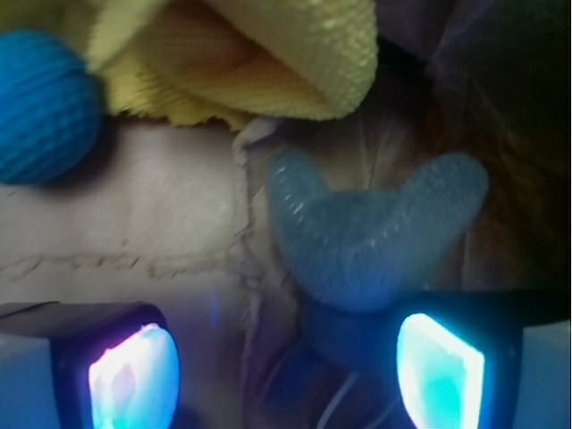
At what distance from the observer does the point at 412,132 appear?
0.10m

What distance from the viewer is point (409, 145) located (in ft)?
0.35

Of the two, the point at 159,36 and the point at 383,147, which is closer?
the point at 159,36

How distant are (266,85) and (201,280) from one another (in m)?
0.06

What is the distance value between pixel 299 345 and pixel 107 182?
0.08m

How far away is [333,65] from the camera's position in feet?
0.20

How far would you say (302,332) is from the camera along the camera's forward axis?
99 mm

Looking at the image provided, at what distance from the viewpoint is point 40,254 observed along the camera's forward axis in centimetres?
8.8

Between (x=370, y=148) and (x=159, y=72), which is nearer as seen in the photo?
(x=159, y=72)

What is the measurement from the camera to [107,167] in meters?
0.09

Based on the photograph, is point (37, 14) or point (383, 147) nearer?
point (37, 14)

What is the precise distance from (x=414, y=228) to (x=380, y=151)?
0.04 m

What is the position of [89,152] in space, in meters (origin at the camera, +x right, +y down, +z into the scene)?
(-0.058, -0.021, 0.092)

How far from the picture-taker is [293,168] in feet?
0.30

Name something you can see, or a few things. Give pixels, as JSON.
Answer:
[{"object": "gray animal", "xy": [371, 236]}]

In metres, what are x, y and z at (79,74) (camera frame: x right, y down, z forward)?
(-0.048, -0.036, 0.070)

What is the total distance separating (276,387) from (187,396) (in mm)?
30

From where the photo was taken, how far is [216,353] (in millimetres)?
98
